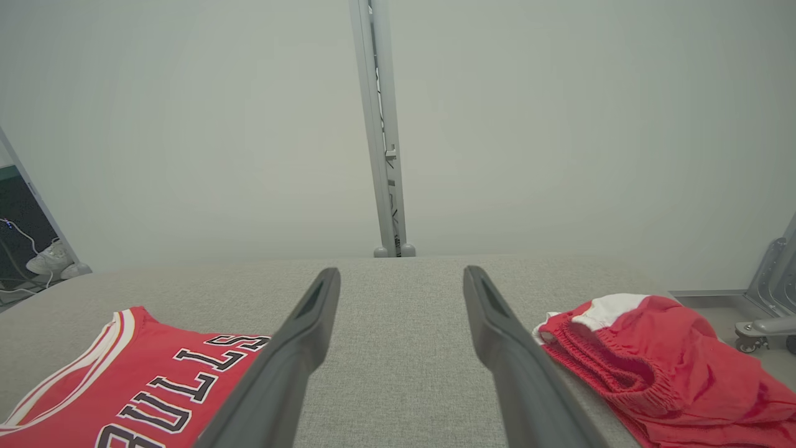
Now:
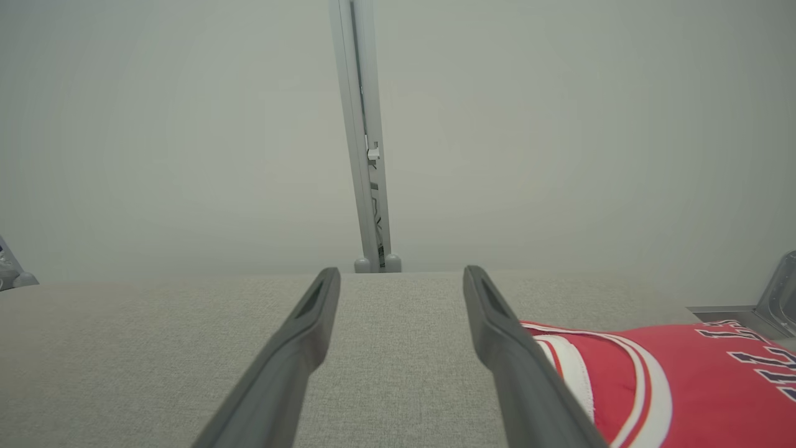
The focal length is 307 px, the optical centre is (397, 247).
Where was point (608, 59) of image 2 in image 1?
[601, 65]
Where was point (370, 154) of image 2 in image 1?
[388, 154]
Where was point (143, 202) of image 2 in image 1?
[188, 198]
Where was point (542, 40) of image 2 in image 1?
[541, 50]
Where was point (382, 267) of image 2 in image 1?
[398, 256]
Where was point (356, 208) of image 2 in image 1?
[375, 201]
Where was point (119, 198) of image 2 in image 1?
[166, 195]
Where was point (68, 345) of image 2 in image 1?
[154, 312]
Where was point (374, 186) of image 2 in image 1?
[391, 183]
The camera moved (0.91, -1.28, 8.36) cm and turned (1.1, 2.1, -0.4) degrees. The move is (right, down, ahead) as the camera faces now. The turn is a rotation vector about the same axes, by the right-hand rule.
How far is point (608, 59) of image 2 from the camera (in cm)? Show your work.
Match in image 1: (601, 65)
Lens distortion: small
With the camera's turn undone = (601, 65) rotated by (-1.1, -2.1, 0.4) degrees = (584, 78)
Shift in x = 584 - 608 = -24 px
Pixels from centre = 584 - 397 = 187 px
Depth = (focal length × move right - pixels from centre × move ahead) / shift = (307 × 0.91 - 187 × 8.36) / (-24) = (279.37 - 1563.32) / (-24) = -1283.95 / (-24) = 53.5 cm
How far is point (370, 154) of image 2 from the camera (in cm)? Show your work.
Match in image 1: (388, 154)
Lens distortion: small
With the camera's turn undone = (388, 154) rotated by (-1.1, -2.1, 0.4) degrees = (377, 160)
Shift in x = 377 - 370 = 7 px, too small to triangulate
Depth by eye ≈ 64.5 cm
